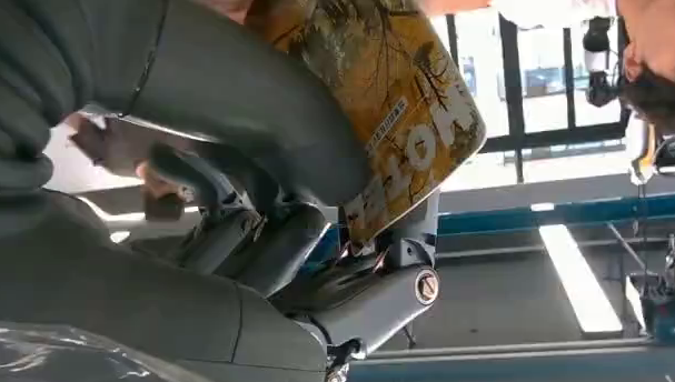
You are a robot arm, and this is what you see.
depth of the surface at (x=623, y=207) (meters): 3.48
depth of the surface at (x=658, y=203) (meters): 3.27
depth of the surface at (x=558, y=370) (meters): 2.02
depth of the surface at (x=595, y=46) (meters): 1.69
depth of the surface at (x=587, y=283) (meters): 2.63
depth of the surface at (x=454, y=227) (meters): 4.00
